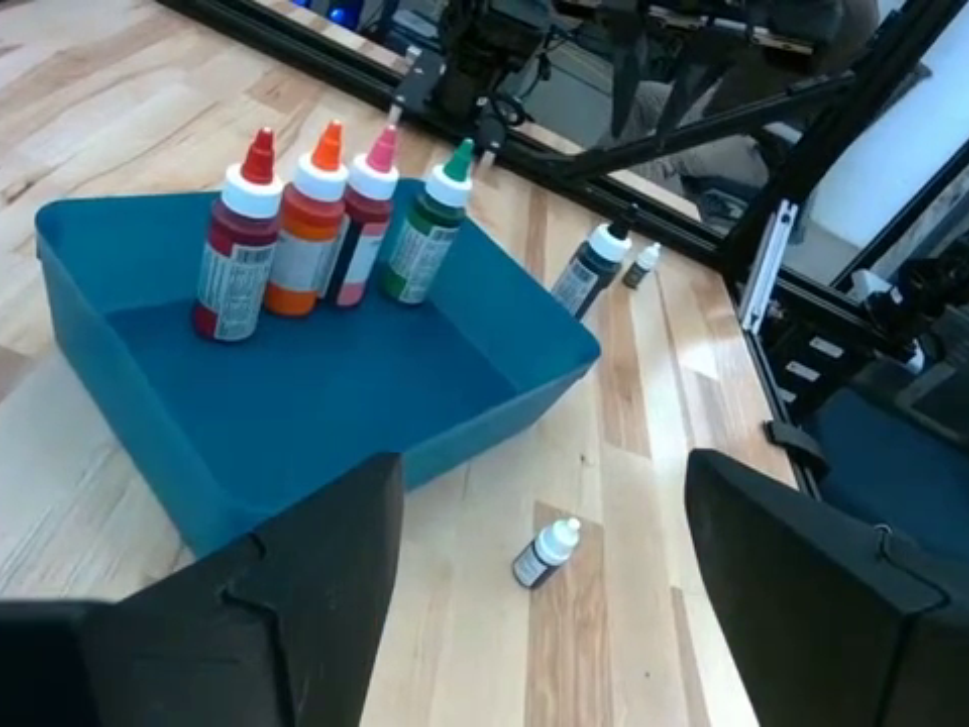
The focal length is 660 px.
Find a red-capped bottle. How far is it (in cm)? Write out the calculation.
Position in the image: (241, 223)
Endpoints: (208, 228), (275, 240)
Size in pixels = sqrt((275 - 208)**2 + (240 - 228)**2) = 68 px
Actual size ~ 3.2 cm
Depth = focal length * actual size / size in pixels = 660 * 3.2 / 68 = 31.1 cm
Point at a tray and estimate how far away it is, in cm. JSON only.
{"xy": [247, 421], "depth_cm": 33.8}
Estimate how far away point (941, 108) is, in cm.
290.7
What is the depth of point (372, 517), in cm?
8.7
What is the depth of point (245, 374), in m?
0.359
